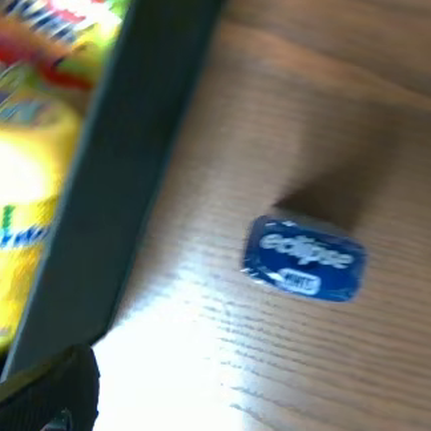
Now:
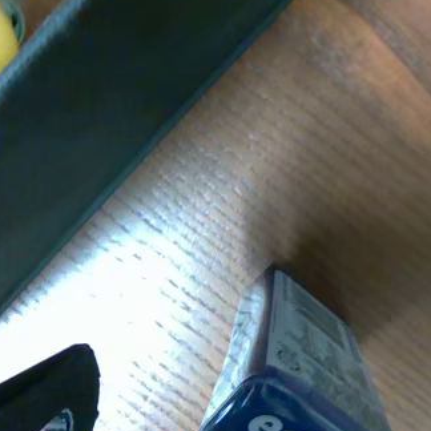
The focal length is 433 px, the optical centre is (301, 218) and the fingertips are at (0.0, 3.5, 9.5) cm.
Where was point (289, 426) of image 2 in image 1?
[285, 235]
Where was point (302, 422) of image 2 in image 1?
[291, 230]
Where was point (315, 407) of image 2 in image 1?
[297, 223]
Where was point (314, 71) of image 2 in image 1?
[244, 73]
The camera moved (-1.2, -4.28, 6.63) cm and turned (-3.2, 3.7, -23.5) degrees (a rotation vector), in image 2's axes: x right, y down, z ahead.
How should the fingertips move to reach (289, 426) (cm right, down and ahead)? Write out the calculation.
Same point in image 1: (285, 235)
Lens distortion: small
Corrected for the turn = (285, 235) rotated by (3.2, -3.7, 23.5) degrees = (257, 198)
Disparity in y = 198 - 426 = -228 px
Pixels from centre = 198 - 218 = -20 px
Depth = (focal length * move down - pixels from centre * move ahead) / disparity = (433 * (-4.28) - (-20) * 6.63) / (-228) = (-1853.24 - (-132.6)) / (-228) = -1720.64 / (-228) = 7.5 cm
Right of the camera = (x - centre x) * depth / focal length = (289 - 301) * 7.5 / 433 = -0.2 cm
Down from the camera = (y - centre y) * depth / focal length = (426 - 218) * 7.5 / 433 = 3.6 cm
Offset = (right, down, depth) - fingertips = (-0.2, 3.6, 7.5) - (0.0, 3.5, 9.5) = (-0.2, 0.1, -2.0) cm
Would the fingertips close on that exact spot? yes
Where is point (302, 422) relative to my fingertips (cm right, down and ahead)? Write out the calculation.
Same point in image 1: (291, 230)
Lens distortion: small
Corrected for the turn = (291, 230) rotated by (3.2, -3.7, 23.5) degrees = (265, 196)
Disparity in y = 196 - 422 = -226 px
Pixels from centre = 196 - 218 = -22 px
Depth = (focal length * move down - pixels from centre * move ahead) / disparity = (433 * (-4.28) - (-22) * 6.63) / (-226) = (-1853.24 - (-145.86)) / (-226) = -1707.38 / (-226) = 7.6 cm
Right of the camera = (x - centre x) * depth / focal length = (302 - 301) * 7.6 / 433 = 0.0 cm
Down from the camera = (y - centre y) * depth / focal length = (422 - 218) * 7.6 / 433 = 3.6 cm
Offset = (right, down, depth) - fingertips = (0.0, 3.6, 7.6) - (0.0, 3.5, 9.5) = (0.0, 0.1, -1.9) cm
Would the fingertips close on that exact spot? yes
